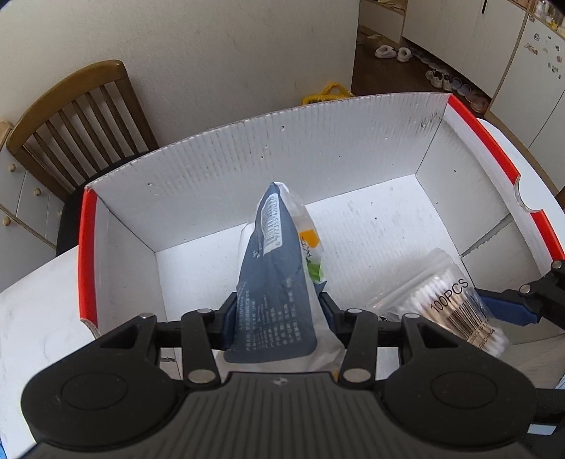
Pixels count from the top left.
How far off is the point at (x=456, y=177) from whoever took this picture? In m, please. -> 0.191m.
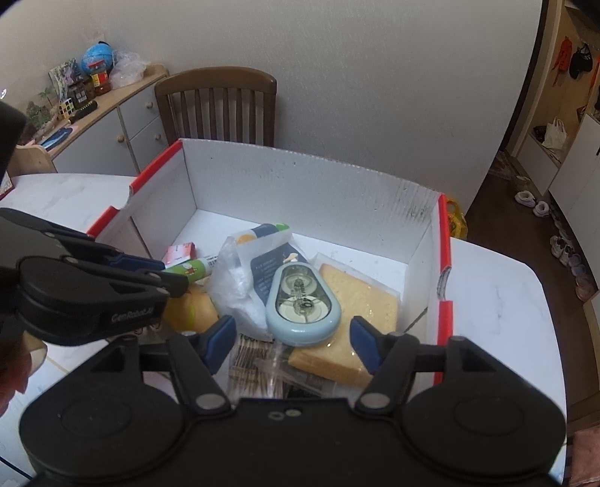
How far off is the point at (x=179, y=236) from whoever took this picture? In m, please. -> 0.328m.
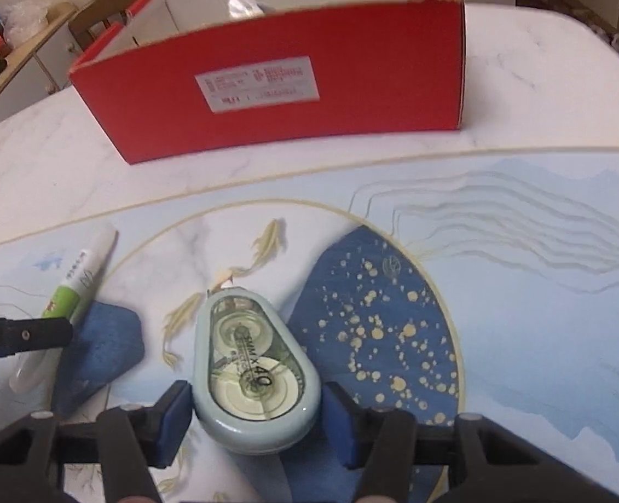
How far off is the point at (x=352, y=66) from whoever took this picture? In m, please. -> 0.249m.
